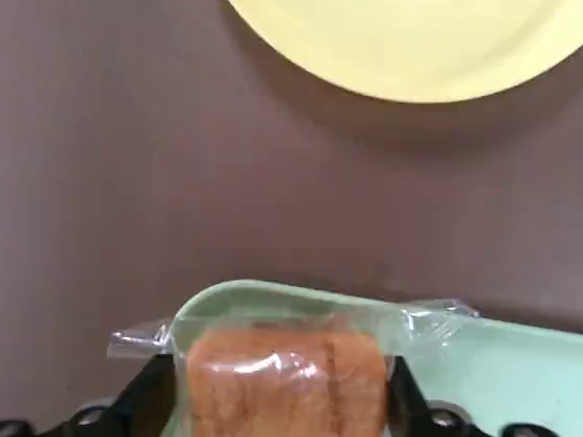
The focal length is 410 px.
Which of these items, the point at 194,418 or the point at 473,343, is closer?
the point at 194,418

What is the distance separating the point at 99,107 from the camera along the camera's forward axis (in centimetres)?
17.5

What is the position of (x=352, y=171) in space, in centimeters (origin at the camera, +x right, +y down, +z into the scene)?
(2.6, -2.0, 17.5)

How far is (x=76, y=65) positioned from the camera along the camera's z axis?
174 mm

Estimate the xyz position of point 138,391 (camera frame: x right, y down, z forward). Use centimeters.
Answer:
(-4.4, 5.0, 11.5)

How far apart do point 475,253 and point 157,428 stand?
143 mm

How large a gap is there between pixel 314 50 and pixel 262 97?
0.096ft

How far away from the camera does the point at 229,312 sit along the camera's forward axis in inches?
6.81

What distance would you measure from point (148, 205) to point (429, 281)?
0.417 ft

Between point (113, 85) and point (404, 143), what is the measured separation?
4.96 inches

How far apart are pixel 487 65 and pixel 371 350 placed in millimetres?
122

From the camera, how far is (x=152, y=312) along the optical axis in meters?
0.18

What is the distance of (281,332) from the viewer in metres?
0.14

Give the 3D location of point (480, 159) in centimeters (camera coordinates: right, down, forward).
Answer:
(8.2, -2.6, 17.4)

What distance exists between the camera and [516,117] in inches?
6.81

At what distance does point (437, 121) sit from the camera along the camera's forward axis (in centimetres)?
17.3

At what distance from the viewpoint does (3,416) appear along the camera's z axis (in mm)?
180

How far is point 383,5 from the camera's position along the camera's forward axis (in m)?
0.17

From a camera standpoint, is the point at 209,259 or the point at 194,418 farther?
the point at 209,259

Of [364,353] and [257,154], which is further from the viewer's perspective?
[257,154]

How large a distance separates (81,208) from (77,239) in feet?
0.04
